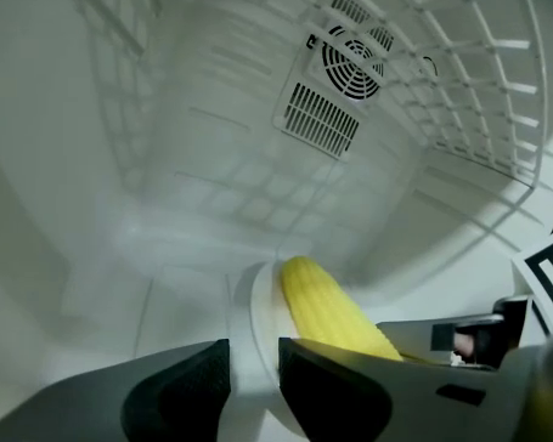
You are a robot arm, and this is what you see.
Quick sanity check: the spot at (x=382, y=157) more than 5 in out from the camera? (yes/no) yes
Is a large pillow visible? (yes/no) no
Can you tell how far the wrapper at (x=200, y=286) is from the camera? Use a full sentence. This image doesn't seem to have a wrapper in it.
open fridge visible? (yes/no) yes
